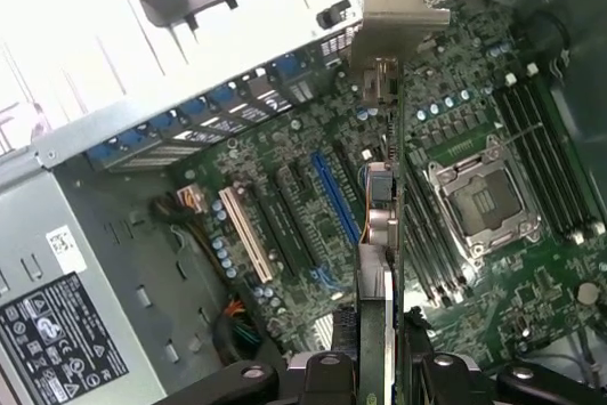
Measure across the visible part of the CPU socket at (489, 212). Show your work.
Real size ~ 8.2 cm
Edges: (467, 158), (503, 244)
Apparent size = sqrt((503 - 467)**2 + (244 - 158)**2) = 93 px
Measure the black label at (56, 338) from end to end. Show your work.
Real size ~ 6.3 cm
Edges: (33, 291), (84, 393)
Apparent size = sqrt((84 - 33)**2 + (393 - 291)**2) = 114 px
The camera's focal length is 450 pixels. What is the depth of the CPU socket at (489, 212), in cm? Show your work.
Depth = focal length * real size / apparent size = 450 * 8.2 / 93 = 39.7 cm
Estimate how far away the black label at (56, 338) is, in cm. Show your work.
Depth = focal length * real size / apparent size = 450 * 6.3 / 114 = 24.9 cm
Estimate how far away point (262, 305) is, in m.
0.39
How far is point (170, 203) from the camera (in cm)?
34.0
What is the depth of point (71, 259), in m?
0.24
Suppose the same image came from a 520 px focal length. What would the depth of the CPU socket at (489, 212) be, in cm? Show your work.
Depth = focal length * real size / apparent size = 520 * 8.2 / 93 = 45.8 cm
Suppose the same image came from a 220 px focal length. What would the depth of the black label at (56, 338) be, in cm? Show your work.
Depth = focal length * real size / apparent size = 220 * 6.3 / 114 = 12.2 cm
